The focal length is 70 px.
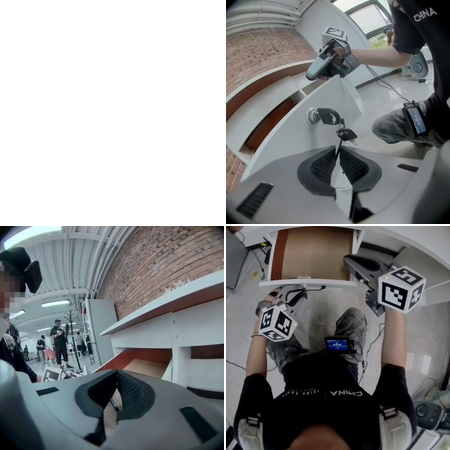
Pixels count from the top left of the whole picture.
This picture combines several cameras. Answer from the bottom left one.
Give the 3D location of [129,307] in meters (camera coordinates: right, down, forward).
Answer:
(0.292, -0.533, 1.050)

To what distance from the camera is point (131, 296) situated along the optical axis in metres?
0.932

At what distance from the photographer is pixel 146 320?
0.173m

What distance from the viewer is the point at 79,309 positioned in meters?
3.958

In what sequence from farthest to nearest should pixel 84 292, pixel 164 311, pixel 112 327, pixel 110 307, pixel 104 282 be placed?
pixel 84 292
pixel 104 282
pixel 110 307
pixel 112 327
pixel 164 311

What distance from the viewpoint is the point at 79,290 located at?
2.341m

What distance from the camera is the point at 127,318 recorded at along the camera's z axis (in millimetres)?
159

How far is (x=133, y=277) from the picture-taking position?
2.586 feet

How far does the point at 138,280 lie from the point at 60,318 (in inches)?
199.29

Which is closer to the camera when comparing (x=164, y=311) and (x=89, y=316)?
(x=164, y=311)

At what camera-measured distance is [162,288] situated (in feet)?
1.611

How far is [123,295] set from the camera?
1096mm

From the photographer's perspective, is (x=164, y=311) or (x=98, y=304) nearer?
(x=164, y=311)

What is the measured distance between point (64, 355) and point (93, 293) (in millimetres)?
2553

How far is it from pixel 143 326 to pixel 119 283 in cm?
142.7

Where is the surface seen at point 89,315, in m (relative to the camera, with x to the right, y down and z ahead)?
(-0.408, -0.395, 1.136)

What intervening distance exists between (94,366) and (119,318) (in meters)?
1.643
